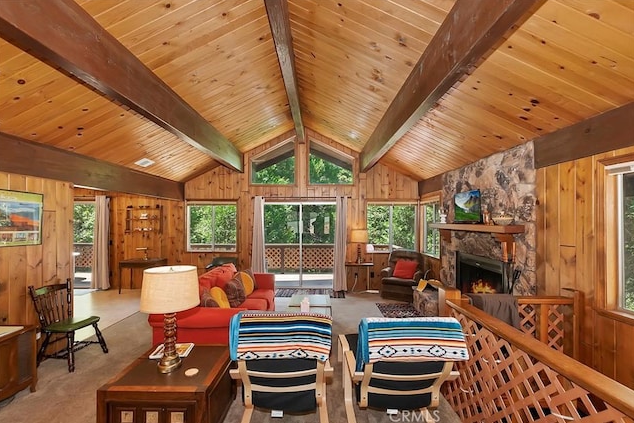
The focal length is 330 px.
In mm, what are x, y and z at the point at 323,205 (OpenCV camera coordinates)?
(155, -147, 7911)

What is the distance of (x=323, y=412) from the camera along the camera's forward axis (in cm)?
230

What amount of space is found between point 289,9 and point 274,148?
4.68 m

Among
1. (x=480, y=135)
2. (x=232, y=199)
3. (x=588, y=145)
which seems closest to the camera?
(x=588, y=145)

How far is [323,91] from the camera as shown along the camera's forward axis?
15.3 ft

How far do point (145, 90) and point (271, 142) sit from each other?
475 cm

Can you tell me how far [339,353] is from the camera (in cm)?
361

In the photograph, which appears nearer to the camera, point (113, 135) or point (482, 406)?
point (482, 406)

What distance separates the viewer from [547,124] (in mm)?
3168

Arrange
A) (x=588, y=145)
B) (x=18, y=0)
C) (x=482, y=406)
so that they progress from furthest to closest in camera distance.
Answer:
(x=588, y=145) > (x=482, y=406) > (x=18, y=0)

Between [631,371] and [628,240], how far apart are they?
1.04 meters

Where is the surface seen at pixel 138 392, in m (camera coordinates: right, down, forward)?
(-1.11, 1.13, 2.03)

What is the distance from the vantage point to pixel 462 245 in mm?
5411

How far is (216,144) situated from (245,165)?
2.37m

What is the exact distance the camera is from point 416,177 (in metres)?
7.25

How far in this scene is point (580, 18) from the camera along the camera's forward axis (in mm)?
1882

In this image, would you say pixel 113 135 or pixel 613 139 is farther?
pixel 113 135

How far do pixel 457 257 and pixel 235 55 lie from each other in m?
4.59

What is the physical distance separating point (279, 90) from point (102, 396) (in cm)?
424

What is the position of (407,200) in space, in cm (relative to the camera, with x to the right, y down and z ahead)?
(208, -25, 749)

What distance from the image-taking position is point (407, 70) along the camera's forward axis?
304 cm

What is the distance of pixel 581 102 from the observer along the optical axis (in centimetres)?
266

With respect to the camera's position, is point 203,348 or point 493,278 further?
point 493,278
